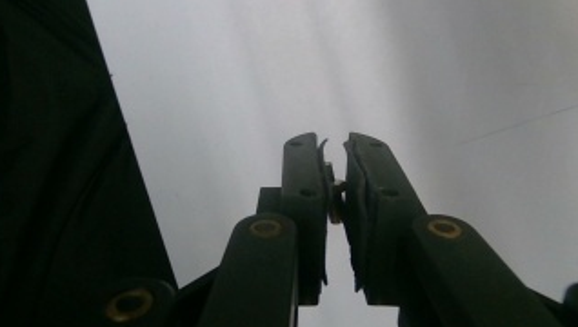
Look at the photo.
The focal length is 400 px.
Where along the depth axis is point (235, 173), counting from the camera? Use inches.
10.9 inches
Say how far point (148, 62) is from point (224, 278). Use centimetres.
25.4 centimetres
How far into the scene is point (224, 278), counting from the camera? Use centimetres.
6.1 centimetres
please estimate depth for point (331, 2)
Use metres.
0.260 metres
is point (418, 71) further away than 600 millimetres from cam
no
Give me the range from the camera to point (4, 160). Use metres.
0.339 metres
